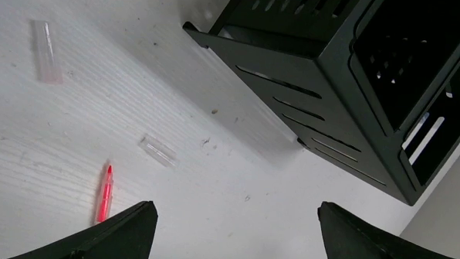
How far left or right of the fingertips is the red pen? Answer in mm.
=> In the left-right direction, the red pen is displaced from the claw by 102 millimeters left.
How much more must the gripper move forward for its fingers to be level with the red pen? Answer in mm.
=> Along the gripper's pointing direction, the red pen lies ahead of the fingertips by 46 millimeters.
